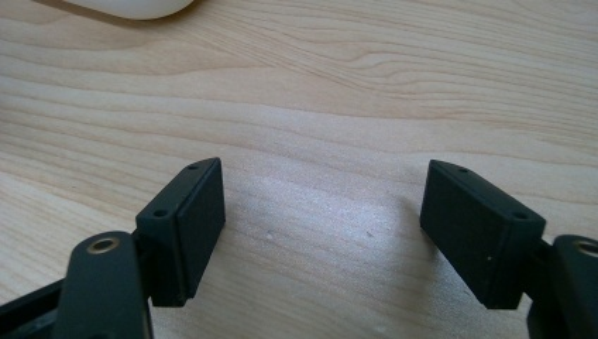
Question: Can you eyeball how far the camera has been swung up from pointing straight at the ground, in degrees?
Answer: roughly 28°

